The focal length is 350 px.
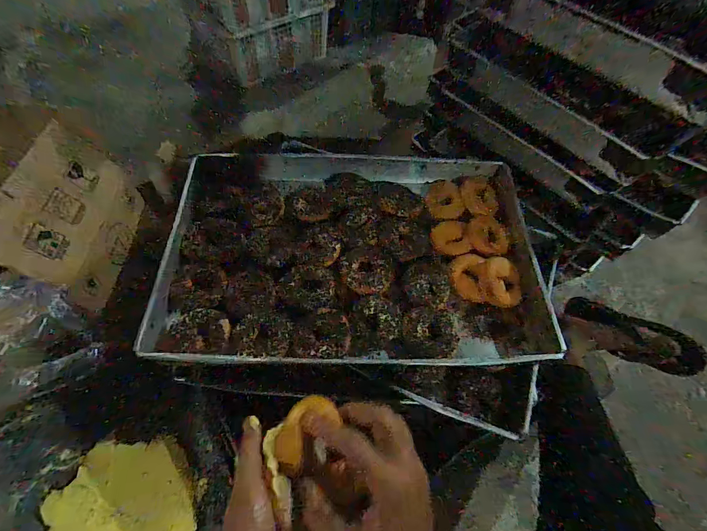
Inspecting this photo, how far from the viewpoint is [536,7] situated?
0.551m

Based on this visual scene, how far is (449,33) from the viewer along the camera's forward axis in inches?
25.33

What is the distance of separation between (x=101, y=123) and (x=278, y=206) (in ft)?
0.996

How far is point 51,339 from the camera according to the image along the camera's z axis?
470 mm

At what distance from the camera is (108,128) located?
0.563 meters

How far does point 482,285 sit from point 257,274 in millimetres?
383

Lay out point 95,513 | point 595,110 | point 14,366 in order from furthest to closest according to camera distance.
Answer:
point 95,513
point 595,110
point 14,366

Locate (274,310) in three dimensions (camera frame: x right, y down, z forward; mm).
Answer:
(-127, 72, 559)

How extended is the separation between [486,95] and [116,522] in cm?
102.1

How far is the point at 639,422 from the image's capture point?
44.5cm

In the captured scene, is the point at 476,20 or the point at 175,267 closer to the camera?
the point at 175,267

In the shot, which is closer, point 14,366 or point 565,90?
point 14,366

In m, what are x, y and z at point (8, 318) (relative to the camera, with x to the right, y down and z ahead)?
(-0.424, 0.065, 0.426)

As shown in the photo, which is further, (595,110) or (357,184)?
(357,184)

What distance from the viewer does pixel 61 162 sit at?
1.702ft

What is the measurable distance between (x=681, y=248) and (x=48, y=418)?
90.2 centimetres

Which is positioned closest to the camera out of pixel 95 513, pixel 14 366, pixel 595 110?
pixel 14 366

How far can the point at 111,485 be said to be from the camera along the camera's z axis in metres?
0.623

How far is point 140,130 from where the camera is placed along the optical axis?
0.604 m

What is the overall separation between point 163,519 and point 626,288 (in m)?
0.888

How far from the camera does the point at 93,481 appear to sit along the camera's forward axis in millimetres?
617

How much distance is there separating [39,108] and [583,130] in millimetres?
820

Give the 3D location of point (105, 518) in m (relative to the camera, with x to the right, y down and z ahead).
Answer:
(-0.429, 0.436, 0.599)
